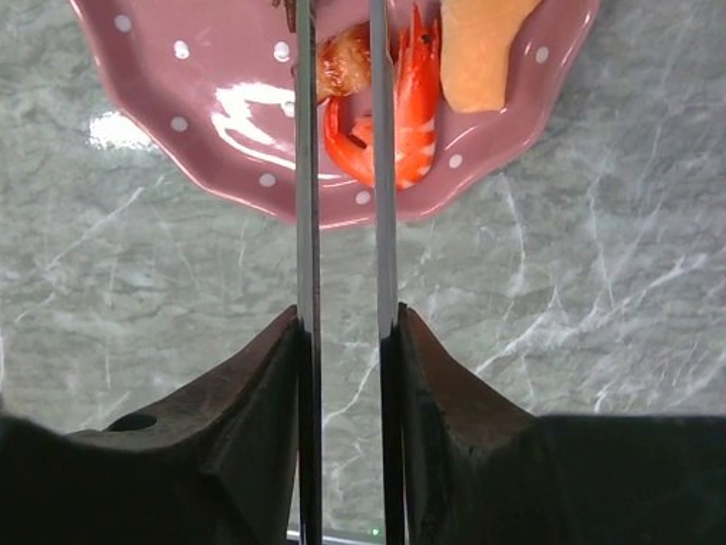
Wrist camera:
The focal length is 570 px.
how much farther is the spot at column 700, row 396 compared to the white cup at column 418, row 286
Can't see any white cup.
